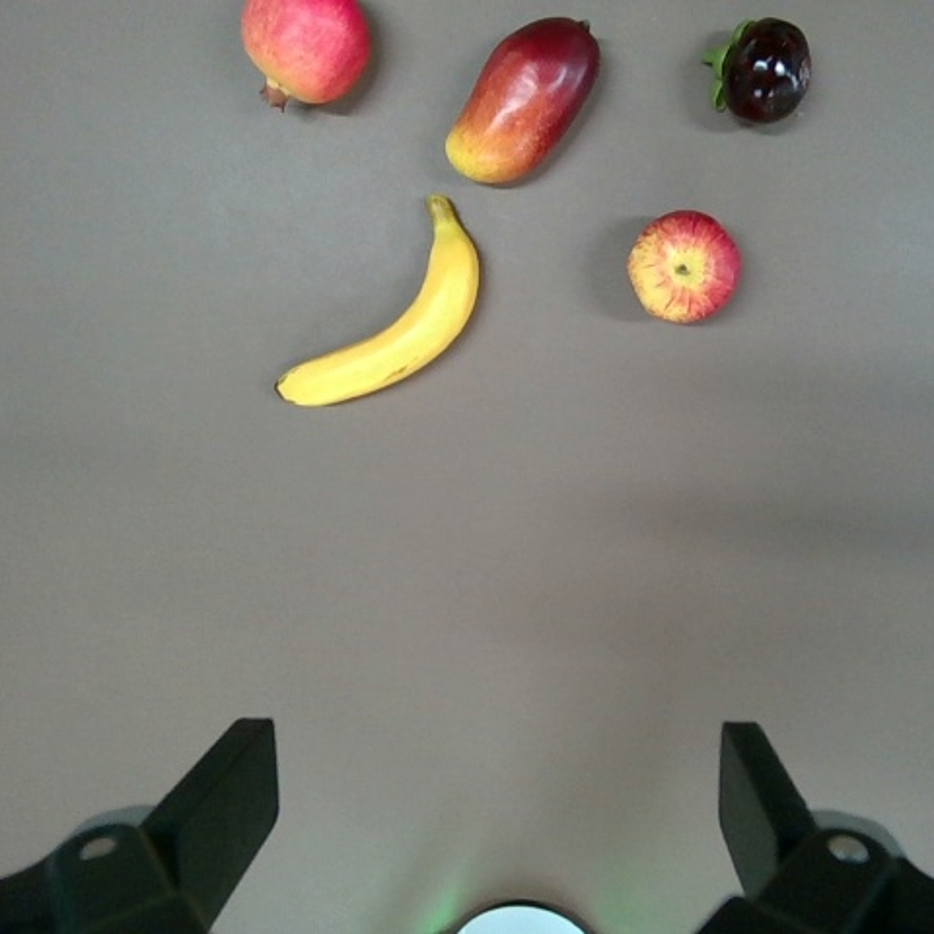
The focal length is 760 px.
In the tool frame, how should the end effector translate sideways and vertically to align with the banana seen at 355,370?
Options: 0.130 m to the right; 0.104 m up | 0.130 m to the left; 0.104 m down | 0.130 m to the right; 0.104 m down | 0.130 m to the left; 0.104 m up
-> 0.130 m to the left; 0.104 m up
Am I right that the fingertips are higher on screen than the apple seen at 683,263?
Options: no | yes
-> no
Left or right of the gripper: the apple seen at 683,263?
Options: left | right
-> right
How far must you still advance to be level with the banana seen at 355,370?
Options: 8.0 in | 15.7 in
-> 15.7 in
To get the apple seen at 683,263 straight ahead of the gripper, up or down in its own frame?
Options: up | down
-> up
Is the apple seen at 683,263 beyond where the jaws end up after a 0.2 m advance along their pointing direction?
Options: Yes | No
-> Yes
